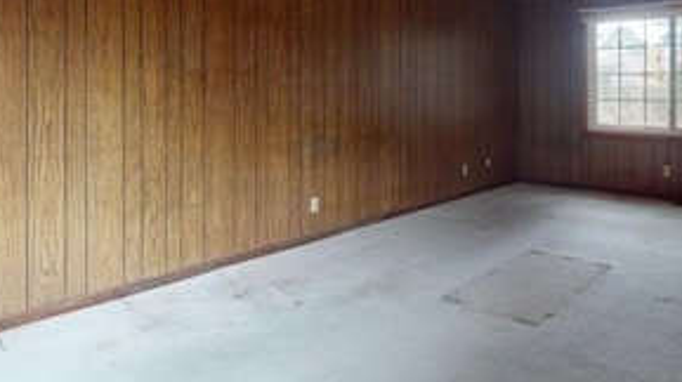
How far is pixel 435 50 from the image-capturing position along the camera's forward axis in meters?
5.68

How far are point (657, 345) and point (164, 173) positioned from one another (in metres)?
2.92

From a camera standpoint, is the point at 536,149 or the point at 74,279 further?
the point at 536,149

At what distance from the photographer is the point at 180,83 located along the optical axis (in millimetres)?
3676

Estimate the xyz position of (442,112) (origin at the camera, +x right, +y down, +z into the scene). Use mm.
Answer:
(1115, -860, 5855)

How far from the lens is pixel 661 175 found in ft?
19.2

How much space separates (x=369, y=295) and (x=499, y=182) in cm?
392

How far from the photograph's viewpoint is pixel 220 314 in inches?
126

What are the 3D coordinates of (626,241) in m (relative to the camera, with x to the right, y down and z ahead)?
(2.27, 0.39, 4.27)

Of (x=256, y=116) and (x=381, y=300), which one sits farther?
(x=256, y=116)

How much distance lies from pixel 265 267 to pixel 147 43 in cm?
164

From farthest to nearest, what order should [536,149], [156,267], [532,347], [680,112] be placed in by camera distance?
1. [536,149]
2. [680,112]
3. [156,267]
4. [532,347]

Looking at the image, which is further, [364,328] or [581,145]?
[581,145]

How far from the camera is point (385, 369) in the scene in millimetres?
2499

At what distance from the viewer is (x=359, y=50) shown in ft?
15.9

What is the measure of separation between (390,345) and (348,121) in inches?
98.9

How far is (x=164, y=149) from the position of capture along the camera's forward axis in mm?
3661

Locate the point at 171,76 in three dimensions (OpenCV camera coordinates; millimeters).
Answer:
(-1037, -738, 3618)

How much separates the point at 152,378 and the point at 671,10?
19.1ft

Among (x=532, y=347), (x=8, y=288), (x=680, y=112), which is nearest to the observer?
(x=532, y=347)

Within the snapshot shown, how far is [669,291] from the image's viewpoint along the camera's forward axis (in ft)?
10.6

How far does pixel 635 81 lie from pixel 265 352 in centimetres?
529

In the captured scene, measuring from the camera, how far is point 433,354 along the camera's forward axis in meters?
2.60
